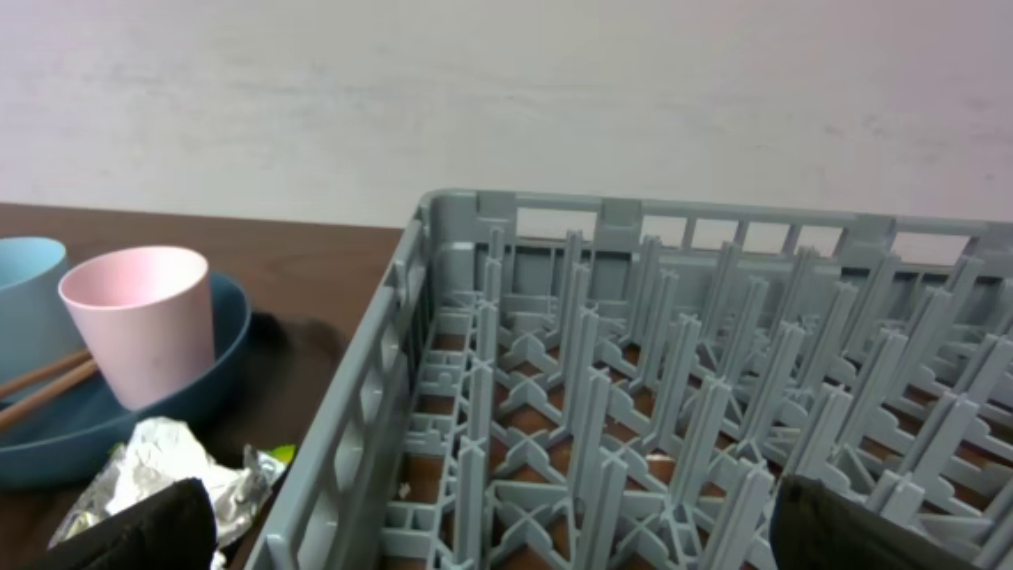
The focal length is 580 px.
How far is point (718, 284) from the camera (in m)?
0.390
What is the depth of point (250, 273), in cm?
51.3
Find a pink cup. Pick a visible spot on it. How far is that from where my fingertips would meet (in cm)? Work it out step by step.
Where the fingertips would meet: pixel (478, 527), depth ≈ 9.5 cm
Pink cup: pixel (121, 292), depth ≈ 33.7 cm
Ahead = object depth - fingertip depth = 33.7 - 9.5 = 24.2 cm
Right of the fingertips ≈ -21.1 cm
Down from the fingertips ≈ -4.9 cm
Total distance = √(ahead² + right² + down²) = √(24.2² + (-21.1)² + (-4.9)²) = 32.5 cm
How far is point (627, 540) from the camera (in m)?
0.266
